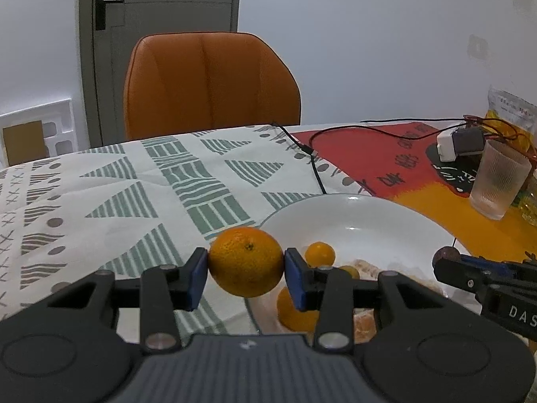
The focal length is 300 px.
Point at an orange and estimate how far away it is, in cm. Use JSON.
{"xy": [245, 256], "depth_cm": 14.3}
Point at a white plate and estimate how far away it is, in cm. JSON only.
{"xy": [381, 231], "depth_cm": 26.1}
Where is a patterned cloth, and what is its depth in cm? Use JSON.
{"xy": [15, 233], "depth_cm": 23.6}
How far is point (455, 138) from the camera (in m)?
0.458
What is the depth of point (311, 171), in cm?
38.9
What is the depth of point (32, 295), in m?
0.180
